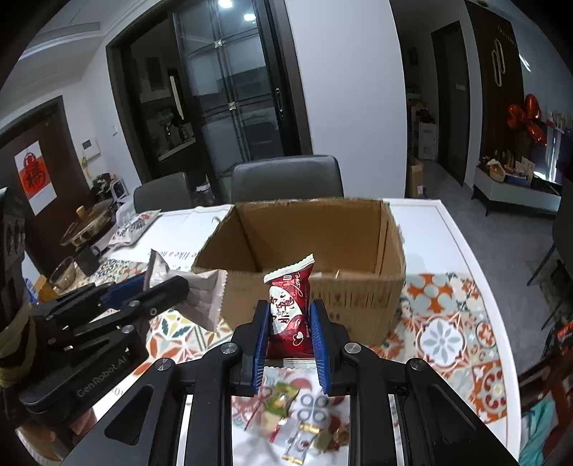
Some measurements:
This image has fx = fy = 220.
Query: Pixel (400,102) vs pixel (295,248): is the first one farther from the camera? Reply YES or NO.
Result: YES
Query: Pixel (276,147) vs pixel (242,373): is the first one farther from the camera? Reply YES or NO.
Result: YES
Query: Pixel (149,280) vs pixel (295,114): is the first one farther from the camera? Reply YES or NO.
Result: NO
